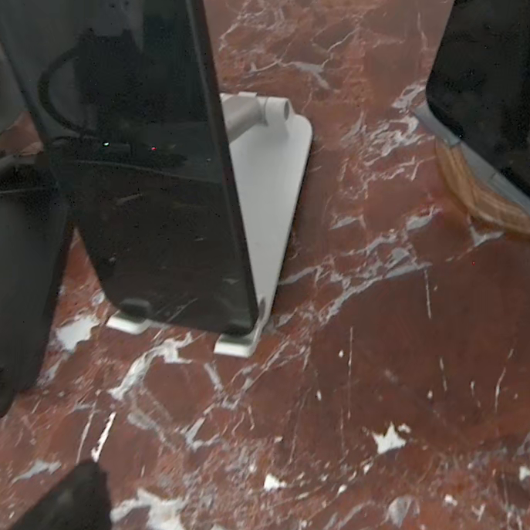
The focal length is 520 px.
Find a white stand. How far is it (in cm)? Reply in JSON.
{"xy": [271, 135], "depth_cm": 26.9}
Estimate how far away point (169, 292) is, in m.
0.215
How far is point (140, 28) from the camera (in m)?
0.148
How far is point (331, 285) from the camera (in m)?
0.243
